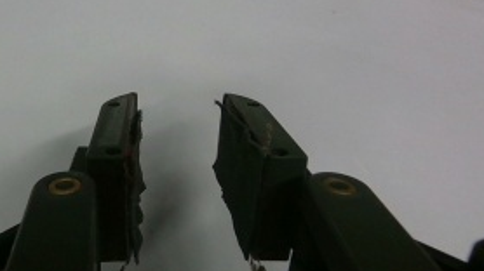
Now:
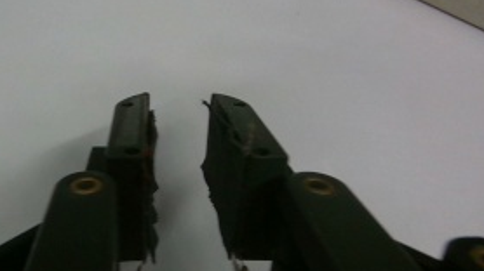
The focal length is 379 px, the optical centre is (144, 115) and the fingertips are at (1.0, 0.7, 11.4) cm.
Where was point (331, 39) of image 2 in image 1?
[357, 40]
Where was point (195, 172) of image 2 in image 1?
[206, 172]
